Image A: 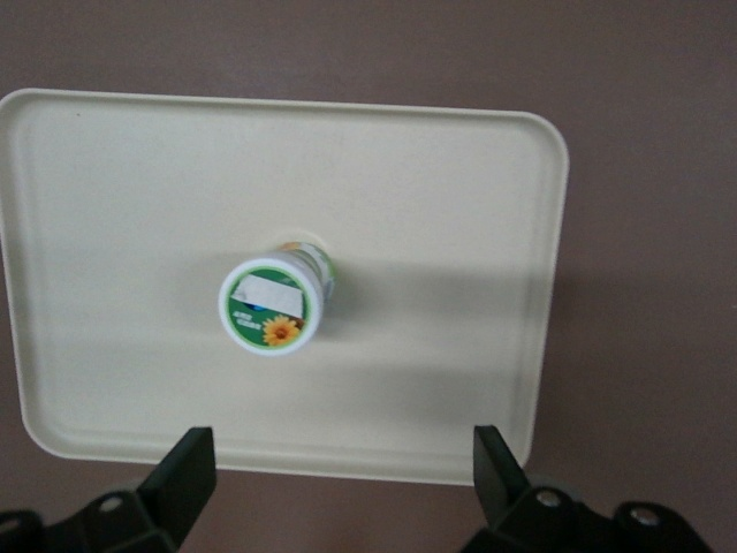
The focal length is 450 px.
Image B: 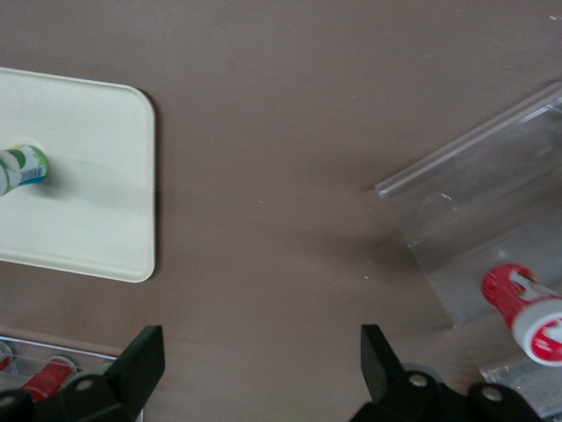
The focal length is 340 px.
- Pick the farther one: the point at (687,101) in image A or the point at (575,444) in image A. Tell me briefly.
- Farther: the point at (575,444) in image A
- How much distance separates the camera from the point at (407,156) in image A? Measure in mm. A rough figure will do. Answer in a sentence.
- I'd say 298 millimetres.
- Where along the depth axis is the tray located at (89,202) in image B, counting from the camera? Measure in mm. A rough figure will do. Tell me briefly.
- Maybe 455 millimetres.
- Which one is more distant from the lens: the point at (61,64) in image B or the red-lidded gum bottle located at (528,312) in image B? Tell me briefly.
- Probably the point at (61,64) in image B.
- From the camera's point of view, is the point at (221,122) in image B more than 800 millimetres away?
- No.
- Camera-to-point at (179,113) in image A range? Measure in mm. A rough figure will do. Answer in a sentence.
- Its depth is about 297 millimetres.
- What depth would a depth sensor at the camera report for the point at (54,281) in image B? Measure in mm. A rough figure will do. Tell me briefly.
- 506 millimetres.
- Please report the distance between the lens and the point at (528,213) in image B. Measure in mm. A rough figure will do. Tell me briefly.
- Around 407 millimetres.
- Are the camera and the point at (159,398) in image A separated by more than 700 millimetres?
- No.
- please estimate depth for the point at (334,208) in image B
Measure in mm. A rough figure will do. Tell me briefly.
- 429 millimetres from the camera.
